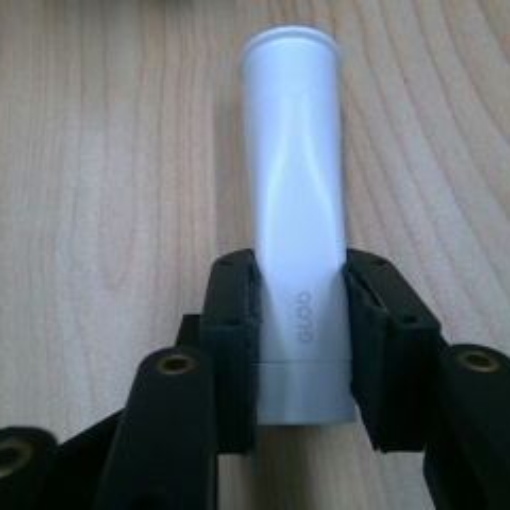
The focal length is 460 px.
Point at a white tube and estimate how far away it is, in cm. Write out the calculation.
Position in the image: (292, 56)
Edge pixels: (288, 28), (305, 423)
Apparent size = √((305 - 288)² + (423 - 28)²) = 395 px
Physical size ≈ 7.4 cm
Depth = focal length · physical size / apparent size = 460 · 7.4 / 395 = 8.6 cm
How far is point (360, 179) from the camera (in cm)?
12.6
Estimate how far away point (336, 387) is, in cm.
8.2
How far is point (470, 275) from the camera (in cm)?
11.8
